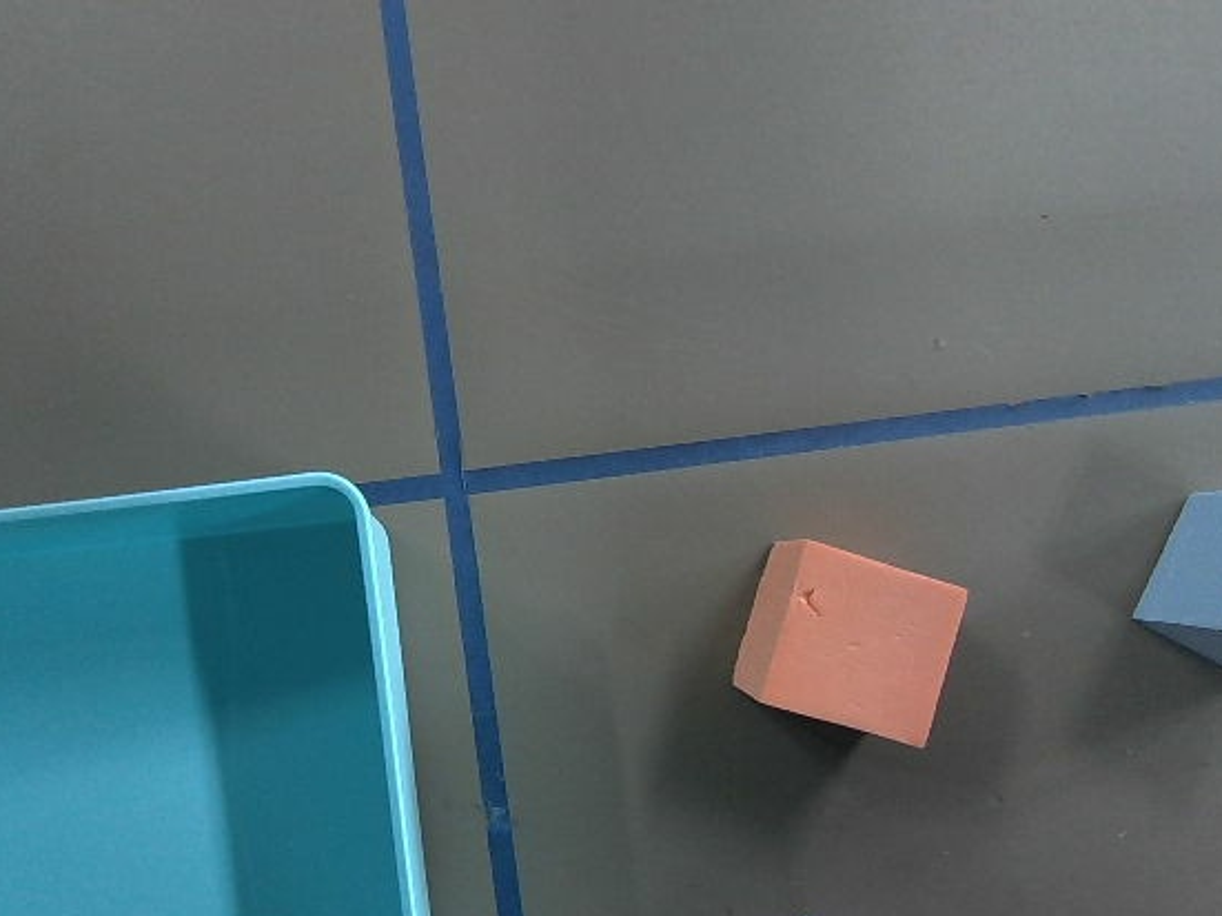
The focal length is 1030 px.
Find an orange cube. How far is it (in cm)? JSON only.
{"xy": [850, 633], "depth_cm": 36.6}
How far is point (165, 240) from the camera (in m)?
0.406
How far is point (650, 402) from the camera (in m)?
0.421
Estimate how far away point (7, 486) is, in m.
0.401
